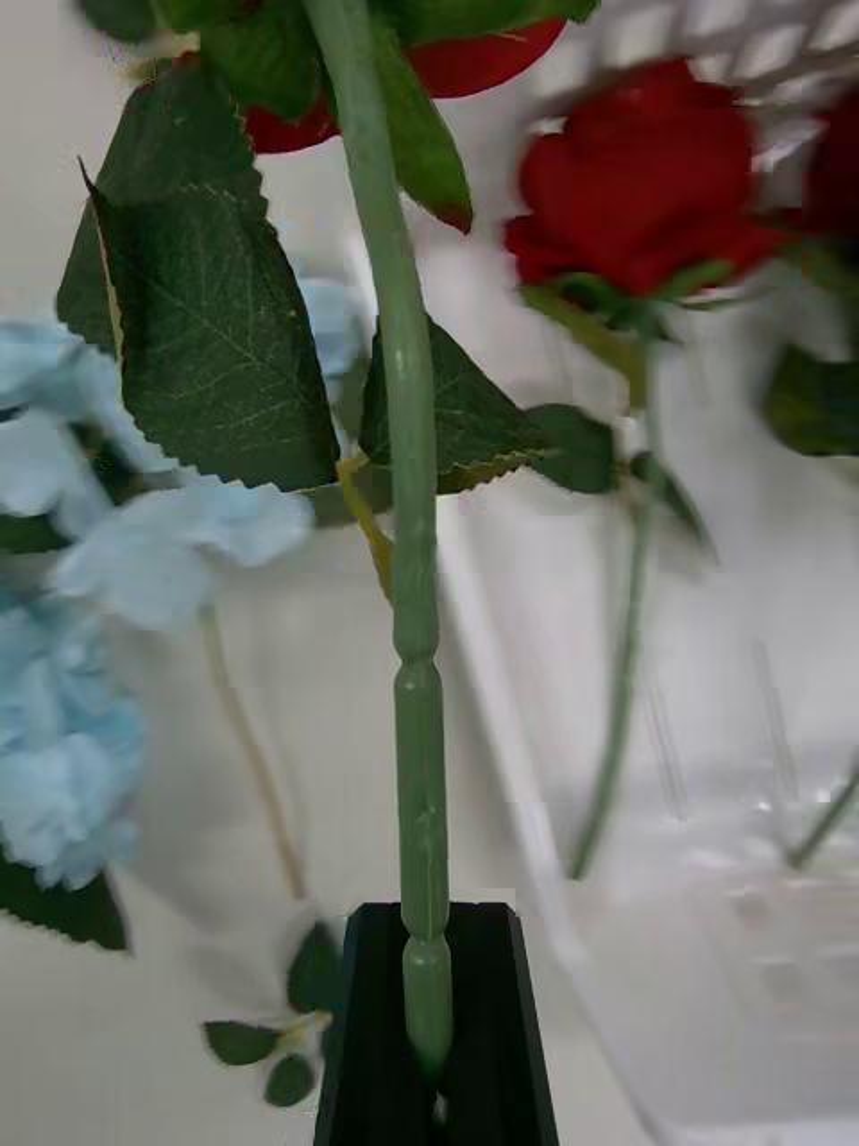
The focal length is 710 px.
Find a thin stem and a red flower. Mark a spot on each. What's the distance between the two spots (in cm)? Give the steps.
Thin stem: pixel (233, 709), depth ≈ 35.5 cm
Red flower: pixel (648, 176), depth ≈ 21.1 cm
Offset in the image plane ≈ 25.0 cm
Depth offset = 35.5 − 21.1 = 14.4 cm
Distance = √(offset in the image plane² + depth offset²) = √(25.0² + 14.4²) = 28.9 cm
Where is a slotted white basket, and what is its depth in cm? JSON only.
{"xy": [707, 980], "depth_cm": 27.6}
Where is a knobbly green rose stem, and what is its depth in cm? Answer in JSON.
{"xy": [421, 985], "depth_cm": 8.4}
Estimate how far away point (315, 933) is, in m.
0.370
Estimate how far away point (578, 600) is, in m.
0.305
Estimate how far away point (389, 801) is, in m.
0.350
